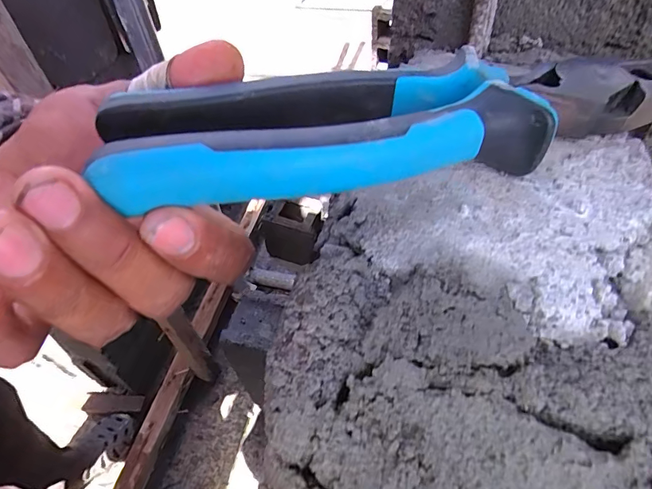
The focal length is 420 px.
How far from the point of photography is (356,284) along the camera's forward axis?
5.09 inches

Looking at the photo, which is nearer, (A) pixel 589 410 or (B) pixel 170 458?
(A) pixel 589 410

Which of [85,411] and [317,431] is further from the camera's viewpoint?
[85,411]

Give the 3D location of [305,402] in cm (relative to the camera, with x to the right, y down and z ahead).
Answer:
(-0.5, 4.0, 10.7)

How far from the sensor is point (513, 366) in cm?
10.6

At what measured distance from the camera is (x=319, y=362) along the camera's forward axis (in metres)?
0.114

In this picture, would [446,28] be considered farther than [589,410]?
Yes

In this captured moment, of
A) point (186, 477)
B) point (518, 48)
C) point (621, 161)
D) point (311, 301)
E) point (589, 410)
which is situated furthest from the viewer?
point (186, 477)

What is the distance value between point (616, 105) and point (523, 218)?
2.58 inches

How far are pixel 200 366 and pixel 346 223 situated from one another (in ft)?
3.398

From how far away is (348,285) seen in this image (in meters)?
0.128

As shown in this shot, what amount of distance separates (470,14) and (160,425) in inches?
42.06

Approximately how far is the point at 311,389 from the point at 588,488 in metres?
0.063

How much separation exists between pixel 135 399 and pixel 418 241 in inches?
46.49

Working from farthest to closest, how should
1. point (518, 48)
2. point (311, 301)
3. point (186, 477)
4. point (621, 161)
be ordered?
1. point (186, 477)
2. point (518, 48)
3. point (621, 161)
4. point (311, 301)

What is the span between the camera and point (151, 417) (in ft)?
3.296

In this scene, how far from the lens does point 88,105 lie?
0.165m

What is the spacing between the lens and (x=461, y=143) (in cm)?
13.6

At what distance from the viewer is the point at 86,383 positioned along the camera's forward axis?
1135 mm

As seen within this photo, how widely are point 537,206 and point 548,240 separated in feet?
0.051

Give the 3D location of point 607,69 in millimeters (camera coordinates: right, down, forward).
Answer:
(108, -67, 162)

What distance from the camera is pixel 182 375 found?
1.071m

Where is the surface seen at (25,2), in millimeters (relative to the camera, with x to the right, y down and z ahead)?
(-462, -373, 624)
